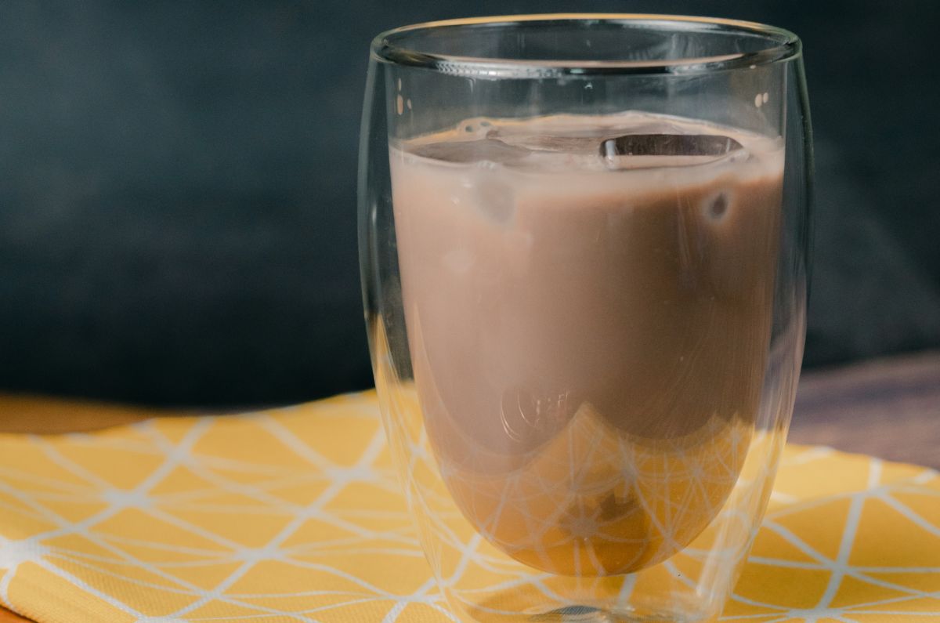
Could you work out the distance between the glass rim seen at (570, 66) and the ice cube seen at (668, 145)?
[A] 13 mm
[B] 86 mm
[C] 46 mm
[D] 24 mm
[D] 24 mm
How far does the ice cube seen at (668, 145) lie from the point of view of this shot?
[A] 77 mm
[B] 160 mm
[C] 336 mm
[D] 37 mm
[C] 336 mm
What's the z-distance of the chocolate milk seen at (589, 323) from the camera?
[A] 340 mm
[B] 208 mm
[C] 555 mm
[A] 340 mm
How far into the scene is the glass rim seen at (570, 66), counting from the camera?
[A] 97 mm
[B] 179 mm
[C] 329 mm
[C] 329 mm
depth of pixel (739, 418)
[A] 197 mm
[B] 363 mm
[B] 363 mm
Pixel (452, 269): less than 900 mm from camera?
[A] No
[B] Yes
[B] Yes
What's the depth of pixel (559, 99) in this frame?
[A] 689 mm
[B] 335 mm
[B] 335 mm
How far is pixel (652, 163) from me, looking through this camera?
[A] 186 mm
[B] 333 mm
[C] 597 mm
[B] 333 mm
